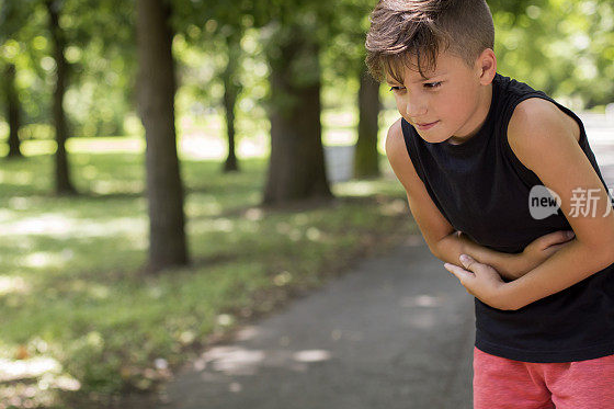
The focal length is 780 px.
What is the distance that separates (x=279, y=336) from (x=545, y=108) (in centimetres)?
529

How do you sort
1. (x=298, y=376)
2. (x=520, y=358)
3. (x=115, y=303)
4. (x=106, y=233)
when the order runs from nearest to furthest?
(x=520, y=358), (x=298, y=376), (x=115, y=303), (x=106, y=233)

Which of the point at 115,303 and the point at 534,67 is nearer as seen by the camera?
the point at 115,303

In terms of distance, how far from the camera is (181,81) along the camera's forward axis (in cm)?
3488

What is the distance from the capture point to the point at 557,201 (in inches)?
74.3

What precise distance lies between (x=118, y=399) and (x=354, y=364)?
1.74 meters

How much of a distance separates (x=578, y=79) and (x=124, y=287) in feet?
216

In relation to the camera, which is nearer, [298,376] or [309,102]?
[298,376]

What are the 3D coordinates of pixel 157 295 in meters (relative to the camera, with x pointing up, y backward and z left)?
(-0.99, -8.51, 1.63)

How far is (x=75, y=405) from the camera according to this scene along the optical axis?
5.33 metres

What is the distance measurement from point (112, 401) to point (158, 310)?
232 cm

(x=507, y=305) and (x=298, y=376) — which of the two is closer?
(x=507, y=305)

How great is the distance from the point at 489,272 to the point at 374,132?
62.9ft

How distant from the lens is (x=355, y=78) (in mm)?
17854

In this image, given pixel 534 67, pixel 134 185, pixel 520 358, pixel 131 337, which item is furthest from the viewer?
pixel 534 67

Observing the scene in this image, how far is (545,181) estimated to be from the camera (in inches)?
72.9

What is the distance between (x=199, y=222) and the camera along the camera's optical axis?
14.6 metres

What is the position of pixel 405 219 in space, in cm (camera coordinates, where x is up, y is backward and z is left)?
(-27, -1355, -172)

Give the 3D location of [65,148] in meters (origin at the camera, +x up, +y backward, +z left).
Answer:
(1.48, -20.71, 6.38)

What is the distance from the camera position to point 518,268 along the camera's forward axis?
6.70 feet

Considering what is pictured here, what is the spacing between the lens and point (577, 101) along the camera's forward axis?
7845cm

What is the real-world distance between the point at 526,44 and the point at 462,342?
2838 centimetres

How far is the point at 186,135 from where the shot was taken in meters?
51.3
